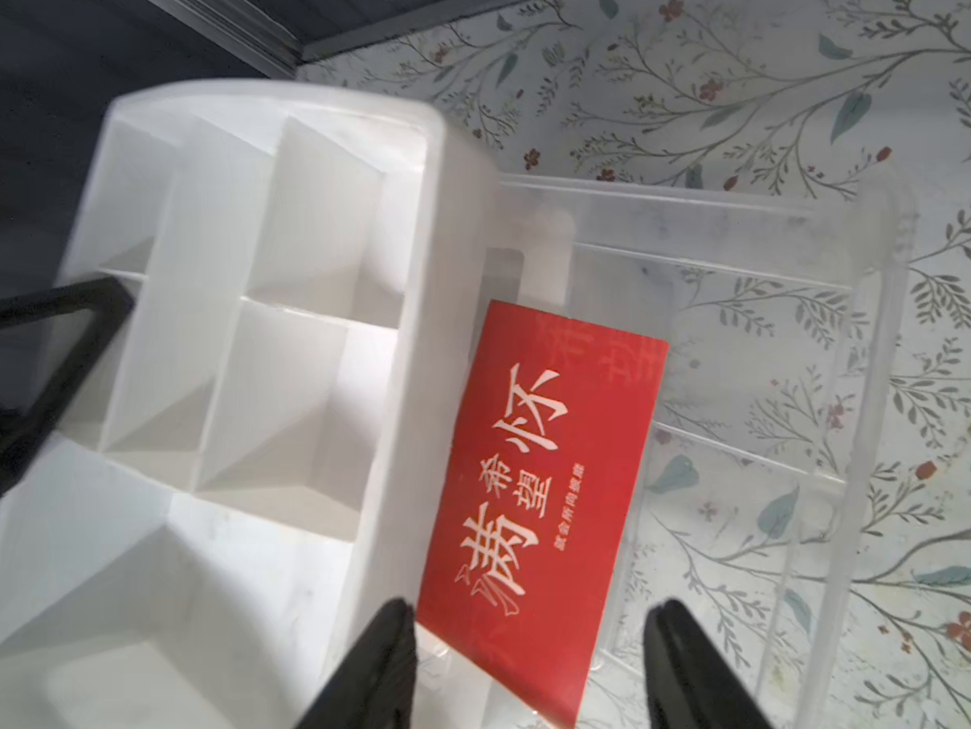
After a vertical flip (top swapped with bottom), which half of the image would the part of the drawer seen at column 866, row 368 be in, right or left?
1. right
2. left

1

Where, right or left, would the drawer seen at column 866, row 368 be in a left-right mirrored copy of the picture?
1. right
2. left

2

